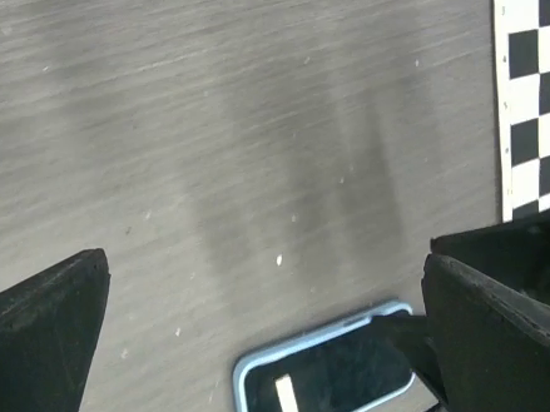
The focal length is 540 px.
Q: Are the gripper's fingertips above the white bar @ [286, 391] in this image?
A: Yes.
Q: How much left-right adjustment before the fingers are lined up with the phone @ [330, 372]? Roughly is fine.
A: For the phone @ [330, 372]: 45 millimetres to the right.
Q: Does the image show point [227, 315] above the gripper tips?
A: No.
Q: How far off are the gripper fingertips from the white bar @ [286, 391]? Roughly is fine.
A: 255 millimetres, roughly.
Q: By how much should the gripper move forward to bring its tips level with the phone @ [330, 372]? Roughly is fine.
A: 73 millimetres forward.
